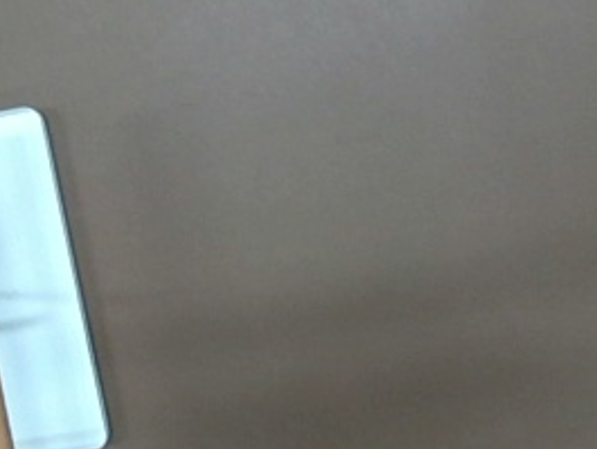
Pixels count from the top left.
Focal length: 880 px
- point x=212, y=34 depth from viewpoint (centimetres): 57.7
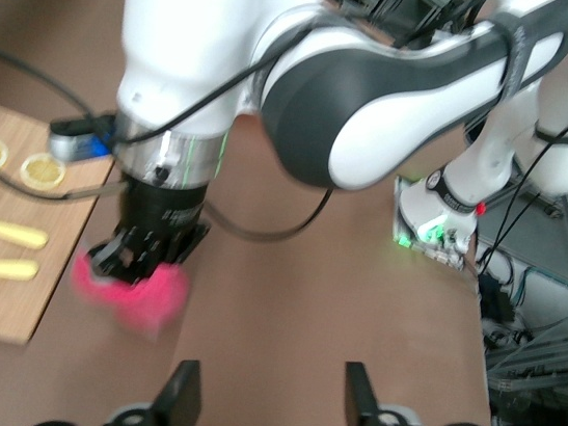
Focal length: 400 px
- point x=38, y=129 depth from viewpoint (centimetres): 69.6
